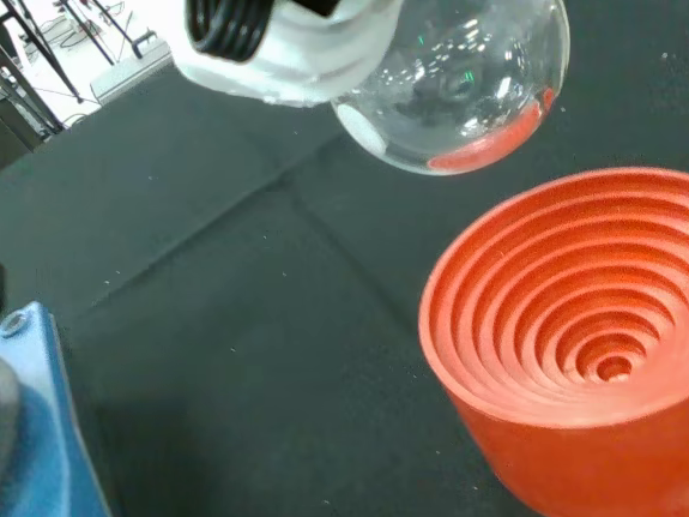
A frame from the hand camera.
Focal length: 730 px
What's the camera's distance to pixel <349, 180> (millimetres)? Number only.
396
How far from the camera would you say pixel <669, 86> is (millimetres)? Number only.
334
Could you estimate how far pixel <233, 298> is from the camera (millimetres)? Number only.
363
